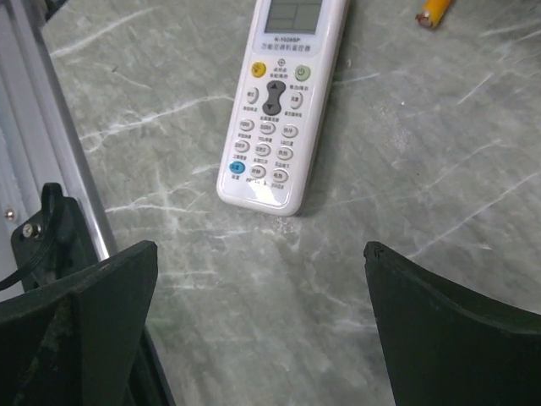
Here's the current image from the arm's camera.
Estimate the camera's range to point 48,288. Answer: Relative to the camera, point 48,288 sits at a depth of 3.8in.
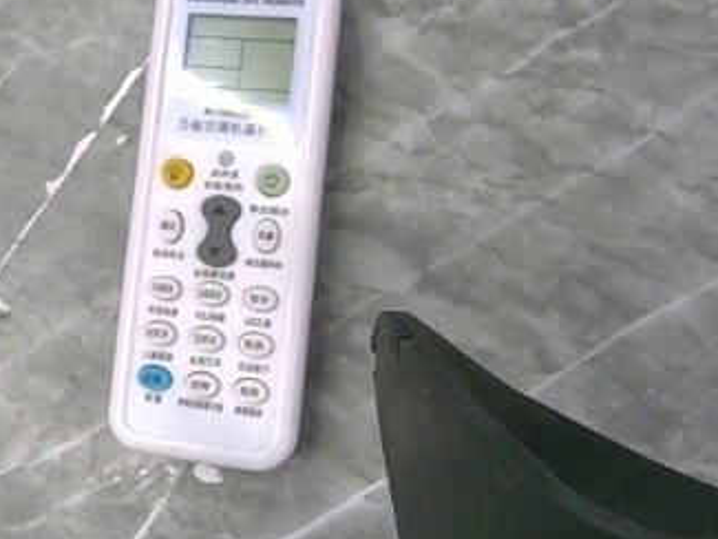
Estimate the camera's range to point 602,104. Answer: Relative to the camera, point 602,104 sits at a depth of 10.3in.
